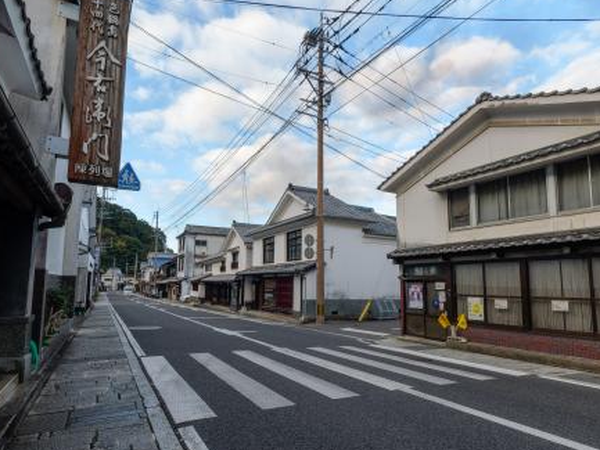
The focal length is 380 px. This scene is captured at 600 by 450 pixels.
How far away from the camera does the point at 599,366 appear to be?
9254 millimetres

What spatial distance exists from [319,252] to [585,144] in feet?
42.4

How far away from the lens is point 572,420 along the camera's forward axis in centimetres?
554

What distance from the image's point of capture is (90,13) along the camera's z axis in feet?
25.4

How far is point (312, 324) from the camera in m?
21.1

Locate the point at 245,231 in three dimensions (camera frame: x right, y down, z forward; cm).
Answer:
(-527, 80, 3601)

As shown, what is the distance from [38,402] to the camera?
550cm

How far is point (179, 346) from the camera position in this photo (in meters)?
11.3

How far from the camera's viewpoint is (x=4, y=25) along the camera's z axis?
18.6 feet

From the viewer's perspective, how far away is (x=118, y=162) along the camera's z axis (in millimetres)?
7387

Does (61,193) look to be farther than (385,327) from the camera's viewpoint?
No

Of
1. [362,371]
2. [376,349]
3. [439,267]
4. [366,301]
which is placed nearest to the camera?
[362,371]

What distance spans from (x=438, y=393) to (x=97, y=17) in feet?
32.2

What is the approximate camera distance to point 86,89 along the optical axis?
24.0 ft

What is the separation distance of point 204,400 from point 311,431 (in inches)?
81.7

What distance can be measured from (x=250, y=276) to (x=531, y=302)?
21437mm

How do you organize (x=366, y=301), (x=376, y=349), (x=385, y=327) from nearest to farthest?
(x=376, y=349) < (x=385, y=327) < (x=366, y=301)

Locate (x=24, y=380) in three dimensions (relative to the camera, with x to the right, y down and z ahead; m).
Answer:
(-4.84, 2.73, 6.17)

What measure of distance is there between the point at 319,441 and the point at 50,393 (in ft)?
15.5

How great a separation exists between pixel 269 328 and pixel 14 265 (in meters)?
12.9

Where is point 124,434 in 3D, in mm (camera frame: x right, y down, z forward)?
(-2185, 2601, 4411)

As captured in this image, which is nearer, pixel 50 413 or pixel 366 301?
pixel 50 413

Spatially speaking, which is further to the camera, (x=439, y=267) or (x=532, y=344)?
(x=439, y=267)
